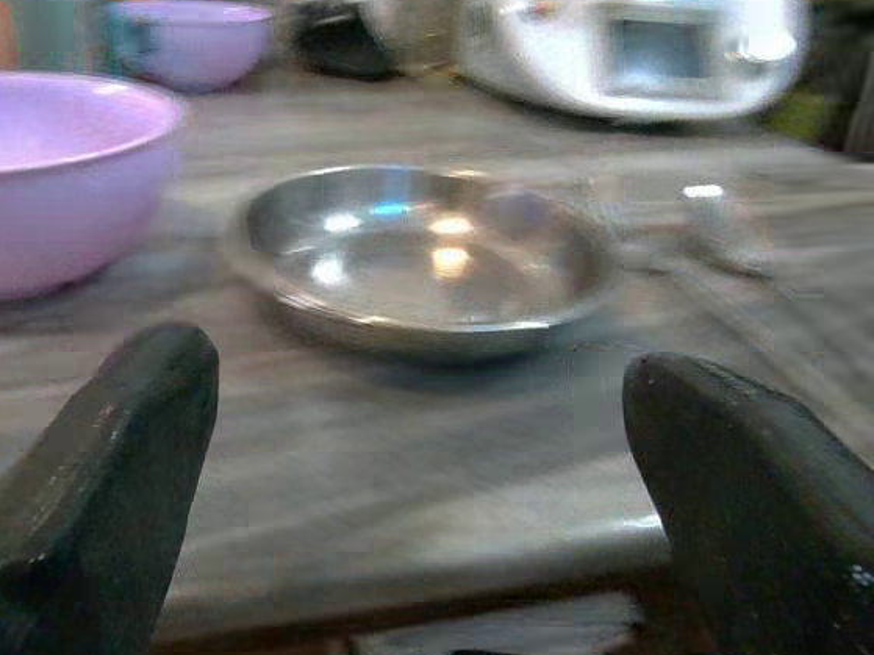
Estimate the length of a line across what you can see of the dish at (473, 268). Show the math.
Physical size: about 14.5 cm
Endpoints: (225, 238), (611, 286)
Apparent size = sqrt((611 - 225)^2 + (286 - 238)^2) = 389 px
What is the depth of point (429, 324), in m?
0.199
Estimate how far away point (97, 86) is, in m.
0.288
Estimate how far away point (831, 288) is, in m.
0.310
